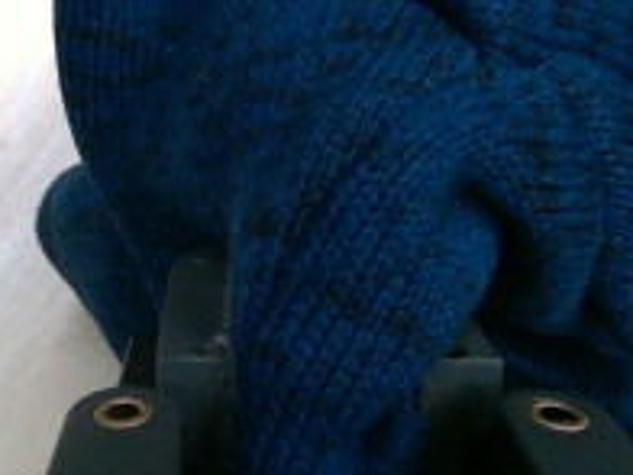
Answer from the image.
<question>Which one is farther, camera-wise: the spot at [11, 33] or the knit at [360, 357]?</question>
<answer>spot at [11, 33]</answer>
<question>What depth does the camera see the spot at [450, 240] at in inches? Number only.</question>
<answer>2.9</answer>
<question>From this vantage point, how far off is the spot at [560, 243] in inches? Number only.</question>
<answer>3.1</answer>
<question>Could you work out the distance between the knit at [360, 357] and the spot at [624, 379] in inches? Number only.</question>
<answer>2.0</answer>
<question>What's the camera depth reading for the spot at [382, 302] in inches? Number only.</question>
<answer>2.8</answer>
